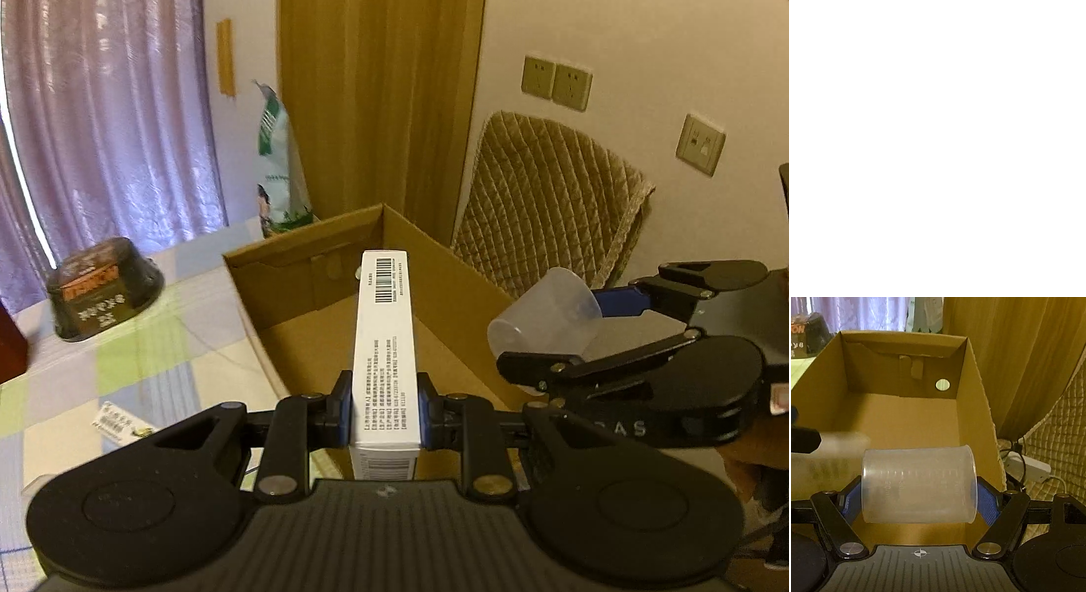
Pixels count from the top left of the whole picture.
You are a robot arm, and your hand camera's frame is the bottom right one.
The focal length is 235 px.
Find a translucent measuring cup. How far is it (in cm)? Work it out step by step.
Position in the image: (919, 484)
Endpoints: (861, 486), (976, 484)
Span in the image = sqrt((976 - 861)^2 + (486 - 484)^2) = 115 px
Physical span: about 6.6 cm
Distance = focal length * physical span / span in the image = 235 * 6.6 / 115 = 13.5 cm
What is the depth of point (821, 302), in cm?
130.8
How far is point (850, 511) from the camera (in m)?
0.106
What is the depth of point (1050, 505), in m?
0.081
